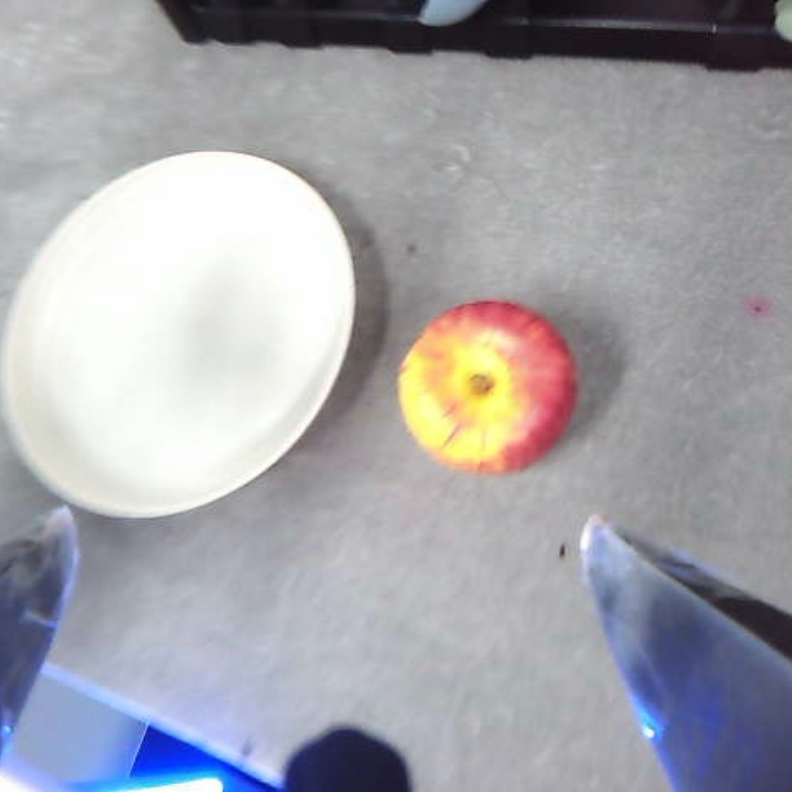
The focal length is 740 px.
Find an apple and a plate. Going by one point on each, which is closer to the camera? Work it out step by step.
Apple: pixel (487, 383), depth ≈ 28.7 cm
Plate: pixel (182, 329), depth ≈ 41.1 cm
Compare the depths: 28.7 < 41.1
Closer to the camera: apple
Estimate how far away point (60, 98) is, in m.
0.497
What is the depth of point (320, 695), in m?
0.331
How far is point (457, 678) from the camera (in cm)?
31.5
